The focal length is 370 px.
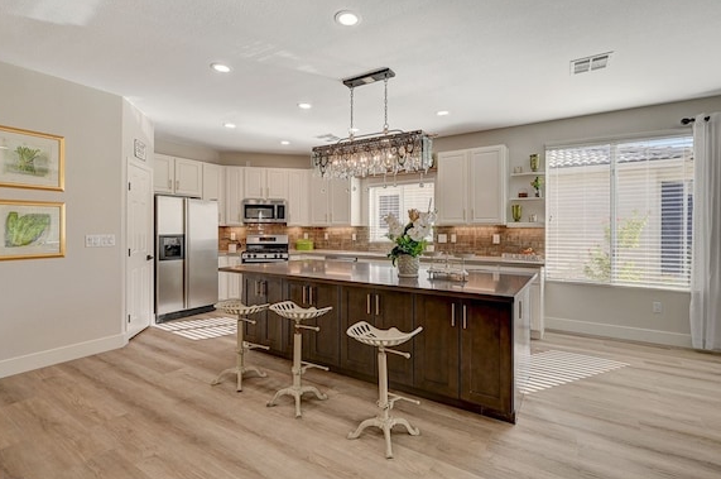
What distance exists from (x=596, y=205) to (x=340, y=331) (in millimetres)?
3639

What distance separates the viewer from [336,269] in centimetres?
383

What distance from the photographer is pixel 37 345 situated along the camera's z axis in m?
3.58

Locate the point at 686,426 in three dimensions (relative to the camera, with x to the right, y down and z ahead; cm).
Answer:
(218, 125, 248)

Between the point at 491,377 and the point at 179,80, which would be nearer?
the point at 491,377

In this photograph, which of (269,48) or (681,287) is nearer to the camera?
(269,48)

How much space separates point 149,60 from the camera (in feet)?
10.5

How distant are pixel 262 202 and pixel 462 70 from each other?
4470 mm

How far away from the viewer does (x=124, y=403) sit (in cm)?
287

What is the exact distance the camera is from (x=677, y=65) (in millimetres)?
3186

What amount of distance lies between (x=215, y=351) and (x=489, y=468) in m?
3.06

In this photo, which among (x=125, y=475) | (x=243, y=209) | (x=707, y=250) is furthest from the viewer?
(x=243, y=209)

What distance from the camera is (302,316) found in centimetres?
276

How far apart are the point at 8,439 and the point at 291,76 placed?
338 cm

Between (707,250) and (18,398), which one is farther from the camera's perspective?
(707,250)

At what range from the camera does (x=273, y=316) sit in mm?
3937

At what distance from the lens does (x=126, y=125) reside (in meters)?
4.27

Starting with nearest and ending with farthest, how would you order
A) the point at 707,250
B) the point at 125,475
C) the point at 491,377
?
the point at 125,475
the point at 491,377
the point at 707,250

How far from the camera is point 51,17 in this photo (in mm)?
2576

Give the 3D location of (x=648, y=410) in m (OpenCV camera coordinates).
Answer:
(2.10, 1.24, 2.71)

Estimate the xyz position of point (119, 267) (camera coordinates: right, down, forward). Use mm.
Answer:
(-2660, 303, 4191)

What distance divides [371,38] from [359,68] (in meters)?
0.55

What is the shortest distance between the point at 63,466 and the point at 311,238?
18.2 ft
